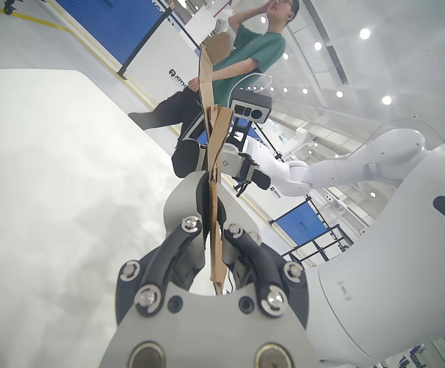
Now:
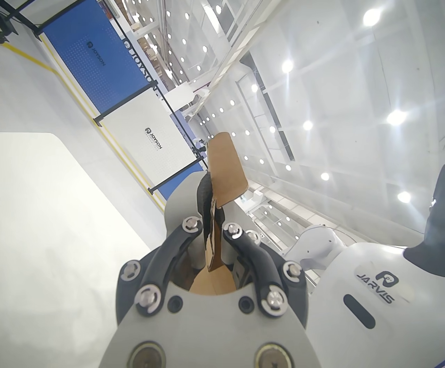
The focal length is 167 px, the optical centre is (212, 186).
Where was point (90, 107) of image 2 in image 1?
[111, 60]
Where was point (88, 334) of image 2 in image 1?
[153, 243]
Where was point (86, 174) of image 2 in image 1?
[121, 109]
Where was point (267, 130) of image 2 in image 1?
[312, 48]
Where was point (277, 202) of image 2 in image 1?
[325, 138]
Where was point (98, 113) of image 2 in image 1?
[120, 65]
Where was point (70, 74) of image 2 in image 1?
[82, 28]
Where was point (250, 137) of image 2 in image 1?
[289, 61]
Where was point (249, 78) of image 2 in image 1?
out of view
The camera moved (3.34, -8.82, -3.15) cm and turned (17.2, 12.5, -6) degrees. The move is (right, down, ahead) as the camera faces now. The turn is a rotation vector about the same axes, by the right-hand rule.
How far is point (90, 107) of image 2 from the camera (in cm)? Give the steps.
Match in image 1: (111, 60)
Lens distortion: too large to triangulate
Estimated depth ≈ 256.8 cm
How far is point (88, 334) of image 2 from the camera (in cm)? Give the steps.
Match in image 1: (153, 243)
Lens distortion: too large to triangulate
Estimated depth ≈ 27.6 cm
